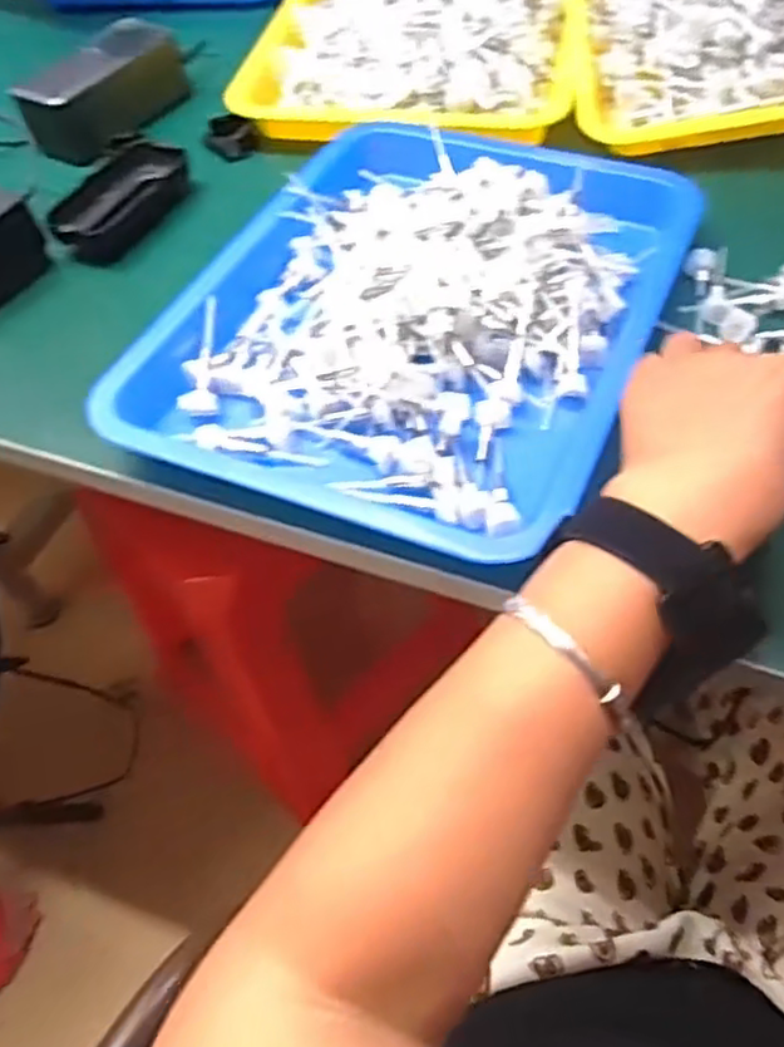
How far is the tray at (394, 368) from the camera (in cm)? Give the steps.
Edge pixels: (119, 356), (581, 504)
Real span ≈ 28.3 cm
Apparent span = √((581 - 119)² + (504 - 356)²) = 485 px
Focal length ≈ 800 px
Distance = focal length × real span / apparent span = 800 × 28.3 / 485 = 46.7 cm
